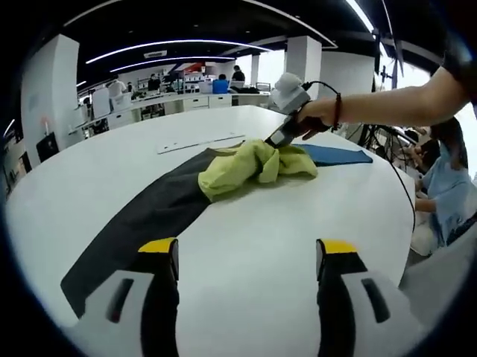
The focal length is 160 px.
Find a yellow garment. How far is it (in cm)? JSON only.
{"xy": [235, 163], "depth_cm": 27.2}
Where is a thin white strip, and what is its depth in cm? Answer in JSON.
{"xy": [194, 57], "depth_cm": 472.9}
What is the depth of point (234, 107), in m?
1.02
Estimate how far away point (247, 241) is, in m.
0.20
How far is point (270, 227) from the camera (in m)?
0.22
